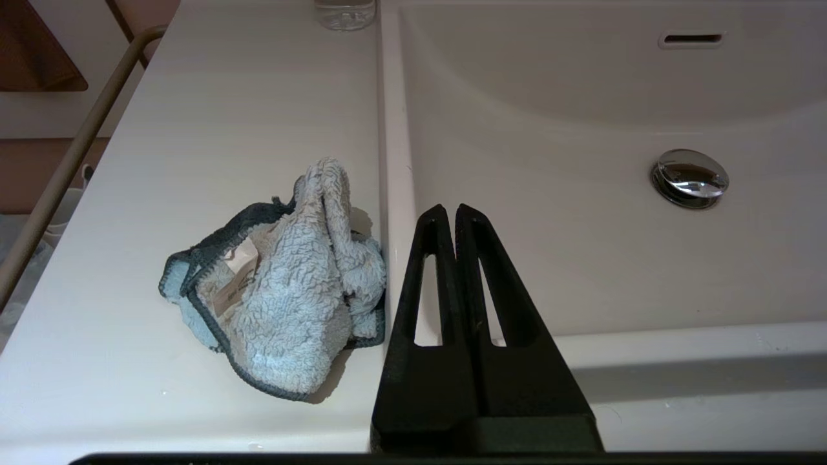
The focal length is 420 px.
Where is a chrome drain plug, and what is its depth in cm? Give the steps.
Location: (690, 179)
Opposite edges: (660, 158), (718, 199)
Span in the image = √((718 - 660)² + (199 - 158)²) = 71 px
Actual span ≈ 6.3 cm
Depth = focal length · actual span / span in the image = 420 · 6.3 / 71 = 37.3 cm
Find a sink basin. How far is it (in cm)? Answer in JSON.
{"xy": [544, 92], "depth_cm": 44.3}
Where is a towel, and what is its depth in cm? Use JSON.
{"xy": [274, 286], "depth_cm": 19.9}
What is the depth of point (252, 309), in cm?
20.1
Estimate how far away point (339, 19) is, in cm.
45.0
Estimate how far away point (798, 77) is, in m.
0.427
